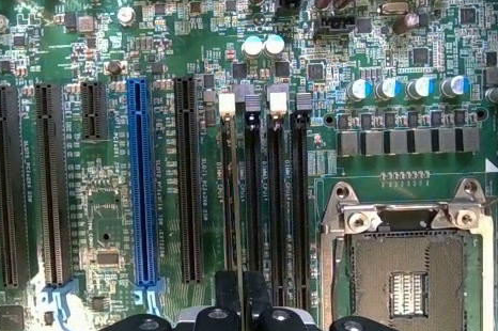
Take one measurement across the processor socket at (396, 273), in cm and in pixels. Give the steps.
Real span ≈ 7.8 cm
Opposite edges: (320, 276), (495, 271)
Span in pixels = √((495 - 320)² + (276 - 271)²) = 175 px
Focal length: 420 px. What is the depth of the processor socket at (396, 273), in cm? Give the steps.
Depth = focal length · real span / span in pixels = 420 · 7.8 / 175 = 18.7 cm
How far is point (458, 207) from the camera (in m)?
0.183
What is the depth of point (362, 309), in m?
0.190
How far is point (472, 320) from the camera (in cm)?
18.8
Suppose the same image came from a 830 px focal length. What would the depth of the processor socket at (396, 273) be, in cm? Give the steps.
Depth = focal length · real span / span in pixels = 830 · 7.8 / 175 = 37.0 cm
